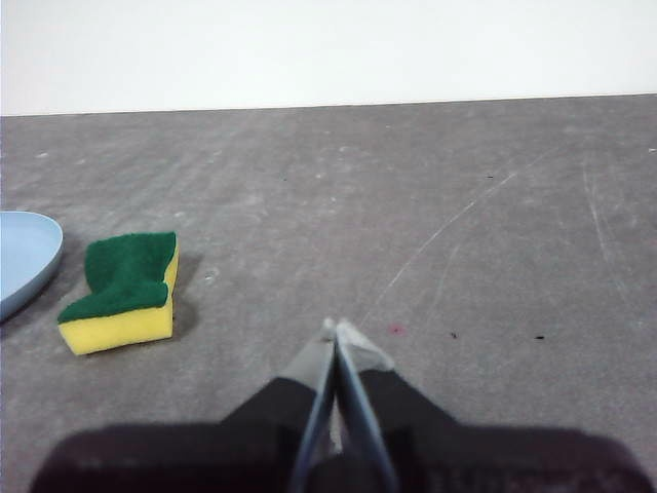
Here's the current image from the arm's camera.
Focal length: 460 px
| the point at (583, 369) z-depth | 271 mm |
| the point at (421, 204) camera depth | 451 mm |
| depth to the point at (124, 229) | 450 mm |
